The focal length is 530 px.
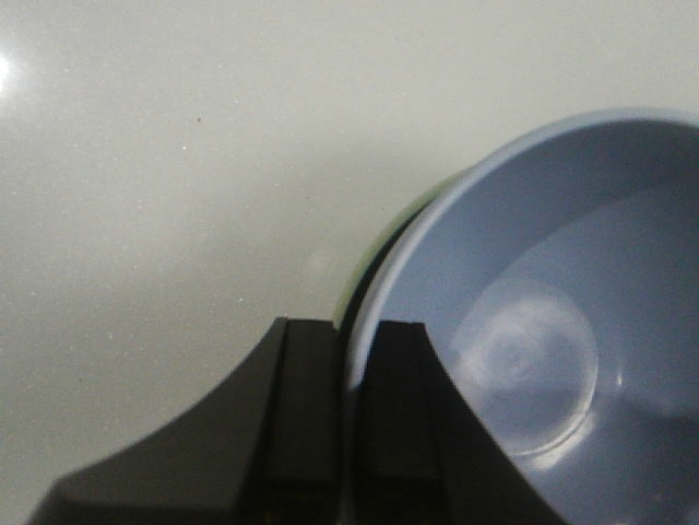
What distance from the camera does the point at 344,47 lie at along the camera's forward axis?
0.199m

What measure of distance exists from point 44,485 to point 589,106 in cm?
23.8

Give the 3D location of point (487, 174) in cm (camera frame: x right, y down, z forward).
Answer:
(3.2, -1.5, 12.3)

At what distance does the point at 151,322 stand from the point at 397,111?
116mm

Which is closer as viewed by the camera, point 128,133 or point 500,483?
point 500,483

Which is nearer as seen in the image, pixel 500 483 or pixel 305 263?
pixel 500 483

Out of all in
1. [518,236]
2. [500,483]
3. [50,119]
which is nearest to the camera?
[500,483]

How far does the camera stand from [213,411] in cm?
7.9

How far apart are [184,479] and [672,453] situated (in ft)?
0.520

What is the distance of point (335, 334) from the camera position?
0.111 meters

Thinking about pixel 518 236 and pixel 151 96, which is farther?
pixel 151 96

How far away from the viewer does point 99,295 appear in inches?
7.17

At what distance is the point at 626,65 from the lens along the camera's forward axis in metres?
0.215

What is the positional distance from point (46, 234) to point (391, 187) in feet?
0.392

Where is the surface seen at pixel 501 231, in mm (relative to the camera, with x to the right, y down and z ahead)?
(43, -2, 153)

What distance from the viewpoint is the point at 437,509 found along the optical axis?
0.236ft

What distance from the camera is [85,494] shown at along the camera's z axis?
0.197 feet

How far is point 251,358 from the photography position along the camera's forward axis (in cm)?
9.6

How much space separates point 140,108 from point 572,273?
15.5 centimetres

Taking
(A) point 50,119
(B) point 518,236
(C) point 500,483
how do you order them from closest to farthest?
(C) point 500,483 → (B) point 518,236 → (A) point 50,119

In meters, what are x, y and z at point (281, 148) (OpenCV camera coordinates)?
(-0.025, -0.032, 0.194)

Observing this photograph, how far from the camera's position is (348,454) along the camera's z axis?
3.67 inches

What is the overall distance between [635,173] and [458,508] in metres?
0.112
